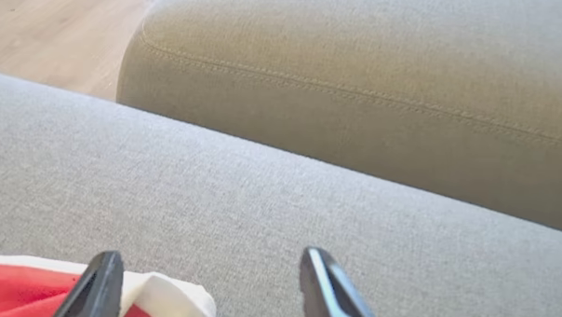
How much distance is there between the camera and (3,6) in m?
1.27

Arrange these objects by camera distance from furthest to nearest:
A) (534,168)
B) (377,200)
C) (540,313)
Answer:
1. (534,168)
2. (377,200)
3. (540,313)

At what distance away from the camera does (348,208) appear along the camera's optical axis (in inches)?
13.30

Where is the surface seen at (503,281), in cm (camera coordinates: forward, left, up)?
(31.1, -13.7, -7.7)

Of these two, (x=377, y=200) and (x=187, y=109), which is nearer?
(x=377, y=200)

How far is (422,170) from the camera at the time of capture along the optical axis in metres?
0.54

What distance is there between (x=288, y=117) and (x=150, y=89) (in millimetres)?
174

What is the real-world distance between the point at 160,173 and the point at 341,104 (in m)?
0.26

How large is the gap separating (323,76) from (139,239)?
0.32 m

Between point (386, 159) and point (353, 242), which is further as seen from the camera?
point (386, 159)

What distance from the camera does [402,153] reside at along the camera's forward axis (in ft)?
1.76

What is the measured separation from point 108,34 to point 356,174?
106.2 centimetres

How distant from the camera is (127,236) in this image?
11.18 inches

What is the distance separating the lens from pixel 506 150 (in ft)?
1.70

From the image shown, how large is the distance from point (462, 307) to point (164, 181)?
0.21 metres

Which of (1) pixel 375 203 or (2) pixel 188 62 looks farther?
(2) pixel 188 62

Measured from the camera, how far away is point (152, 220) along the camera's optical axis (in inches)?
11.72

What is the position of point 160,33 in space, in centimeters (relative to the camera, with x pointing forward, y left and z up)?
(56.6, 14.8, 15.4)

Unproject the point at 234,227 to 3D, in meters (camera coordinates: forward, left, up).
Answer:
(0.306, 0.030, -0.046)

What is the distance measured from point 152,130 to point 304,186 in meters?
0.13

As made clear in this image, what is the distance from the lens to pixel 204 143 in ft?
1.22

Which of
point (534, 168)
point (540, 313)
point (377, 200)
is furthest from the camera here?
point (534, 168)

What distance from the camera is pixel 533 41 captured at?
0.61m
